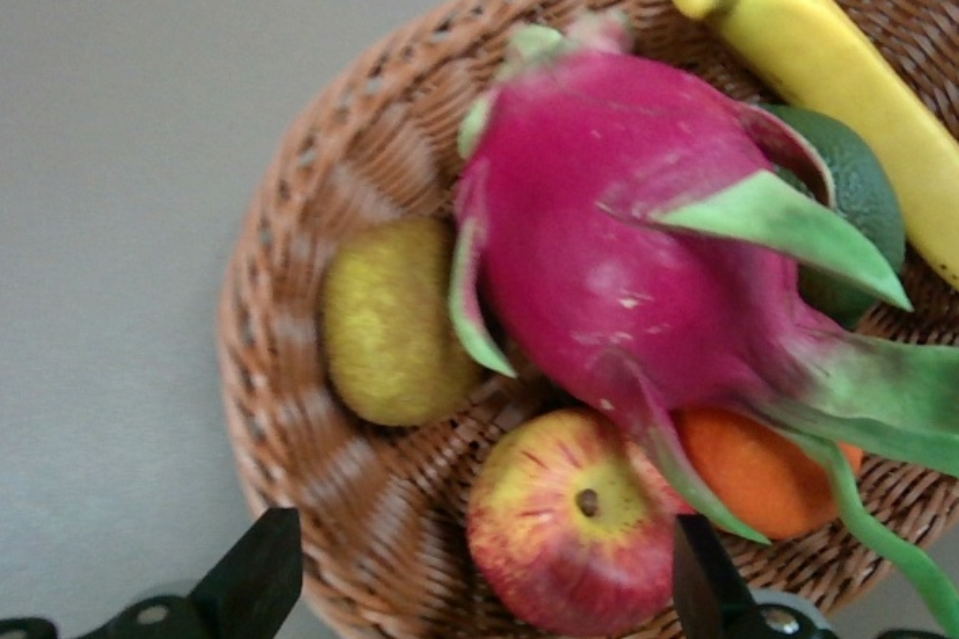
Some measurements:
Operator: If this image were rotated a full 360 degrees, on which side of the banana would the apple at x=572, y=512 be, right or left?
Robot: Left
Operator: Would shoving the banana rightward bring it closer to the middle of the picture?
Robot: No
